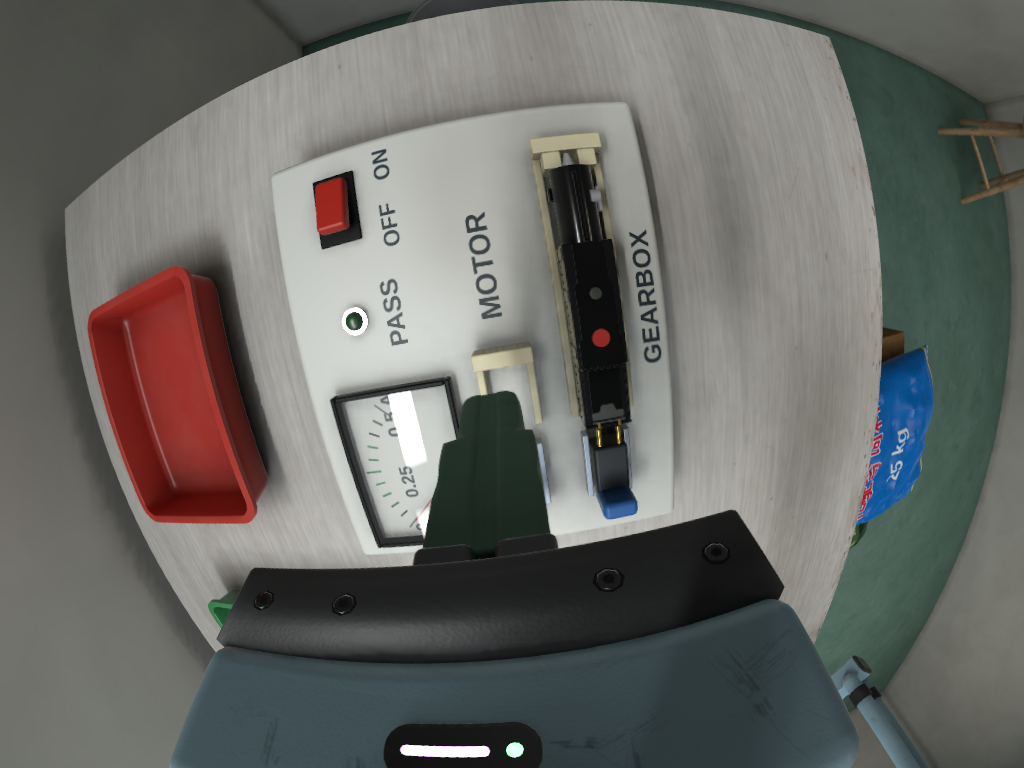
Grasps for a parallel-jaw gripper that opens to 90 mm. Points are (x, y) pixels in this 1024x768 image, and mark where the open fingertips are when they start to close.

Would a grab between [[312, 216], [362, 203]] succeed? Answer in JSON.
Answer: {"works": true}

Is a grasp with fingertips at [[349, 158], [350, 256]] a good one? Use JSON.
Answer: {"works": true}

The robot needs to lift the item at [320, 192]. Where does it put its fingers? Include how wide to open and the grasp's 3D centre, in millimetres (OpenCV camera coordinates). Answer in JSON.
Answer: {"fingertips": [[304, 217], [370, 198]], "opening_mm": 38, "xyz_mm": [-89, -90, 182]}

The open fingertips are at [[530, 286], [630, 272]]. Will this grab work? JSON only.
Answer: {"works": true}

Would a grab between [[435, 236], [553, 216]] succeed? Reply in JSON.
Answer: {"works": false, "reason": "finger_hits_object"}

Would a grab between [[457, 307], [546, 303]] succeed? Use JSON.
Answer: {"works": false, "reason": "misses"}

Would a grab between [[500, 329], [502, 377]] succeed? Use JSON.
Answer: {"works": true}

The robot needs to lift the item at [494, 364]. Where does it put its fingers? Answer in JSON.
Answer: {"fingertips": [[498, 323], [508, 383]]}

